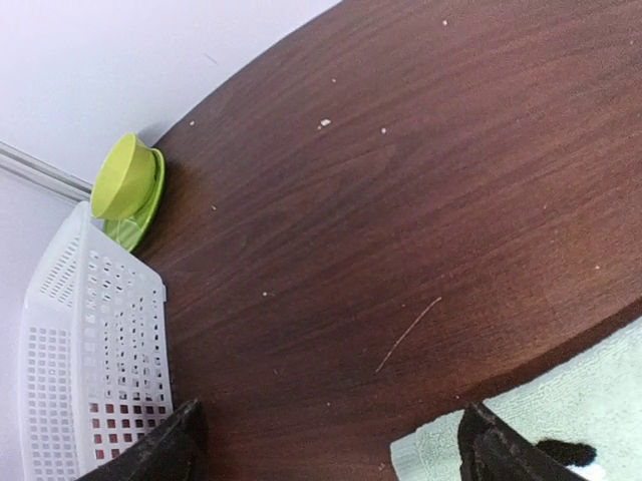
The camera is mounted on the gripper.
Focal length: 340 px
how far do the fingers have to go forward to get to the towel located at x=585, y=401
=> 1.6 cm.
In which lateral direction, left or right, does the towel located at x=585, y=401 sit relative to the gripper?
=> My answer: right.
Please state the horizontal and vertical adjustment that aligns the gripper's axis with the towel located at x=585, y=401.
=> You'd move 12.0 cm to the right and 2.7 cm down.
